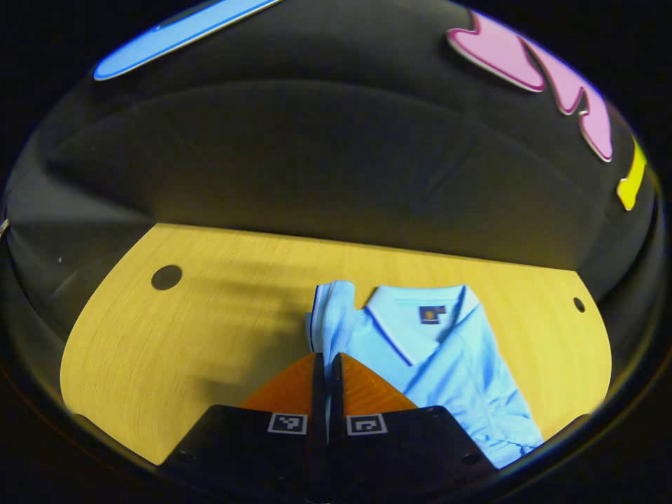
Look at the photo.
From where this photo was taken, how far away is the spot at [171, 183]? about 9.5in
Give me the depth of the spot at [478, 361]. about 7.9in
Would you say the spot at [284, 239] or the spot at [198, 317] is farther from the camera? the spot at [284, 239]
